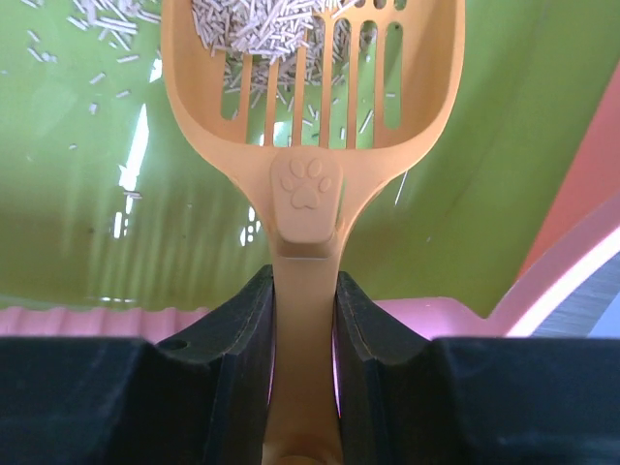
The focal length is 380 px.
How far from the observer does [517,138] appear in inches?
6.61

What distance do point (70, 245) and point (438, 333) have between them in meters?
0.174

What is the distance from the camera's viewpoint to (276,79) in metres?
0.159

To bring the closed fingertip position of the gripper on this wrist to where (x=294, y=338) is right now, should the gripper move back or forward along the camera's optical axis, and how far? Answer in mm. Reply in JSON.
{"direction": "back", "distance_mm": 32}

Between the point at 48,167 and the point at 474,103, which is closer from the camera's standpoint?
the point at 48,167

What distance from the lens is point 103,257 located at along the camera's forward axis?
18.8 cm

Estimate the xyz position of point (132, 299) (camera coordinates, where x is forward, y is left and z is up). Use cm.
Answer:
(20.3, 9.7, -3.6)

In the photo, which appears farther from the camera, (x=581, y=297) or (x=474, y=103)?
(x=581, y=297)

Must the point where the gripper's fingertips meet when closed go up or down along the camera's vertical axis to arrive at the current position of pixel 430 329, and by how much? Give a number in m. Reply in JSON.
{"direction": "down", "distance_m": 0.022}

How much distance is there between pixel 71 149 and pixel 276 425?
142 millimetres

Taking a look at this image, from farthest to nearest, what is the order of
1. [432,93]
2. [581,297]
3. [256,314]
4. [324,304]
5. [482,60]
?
[581,297]
[482,60]
[432,93]
[324,304]
[256,314]

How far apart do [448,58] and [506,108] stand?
6.1 centimetres

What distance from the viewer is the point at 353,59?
156 millimetres

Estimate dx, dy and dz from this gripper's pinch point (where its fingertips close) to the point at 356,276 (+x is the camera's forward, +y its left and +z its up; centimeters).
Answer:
(7.7, -2.9, -0.8)

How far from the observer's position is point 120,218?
0.599ft

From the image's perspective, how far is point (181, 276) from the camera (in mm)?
205

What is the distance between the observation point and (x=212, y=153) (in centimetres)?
13.0

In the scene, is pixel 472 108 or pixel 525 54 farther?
pixel 472 108

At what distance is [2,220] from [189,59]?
0.369 feet

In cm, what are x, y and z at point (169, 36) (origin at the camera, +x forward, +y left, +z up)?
(13.3, 5.0, 6.9)

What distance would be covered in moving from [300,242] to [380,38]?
98mm

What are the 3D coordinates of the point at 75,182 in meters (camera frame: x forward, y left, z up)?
(0.170, 0.107, 0.022)

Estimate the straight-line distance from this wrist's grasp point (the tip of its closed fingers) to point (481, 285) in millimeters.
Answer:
74

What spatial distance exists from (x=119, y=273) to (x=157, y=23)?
0.393 feet

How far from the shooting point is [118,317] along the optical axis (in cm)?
13.4

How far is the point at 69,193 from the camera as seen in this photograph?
17.1 cm

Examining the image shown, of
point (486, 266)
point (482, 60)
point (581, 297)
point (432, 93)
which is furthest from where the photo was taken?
point (581, 297)
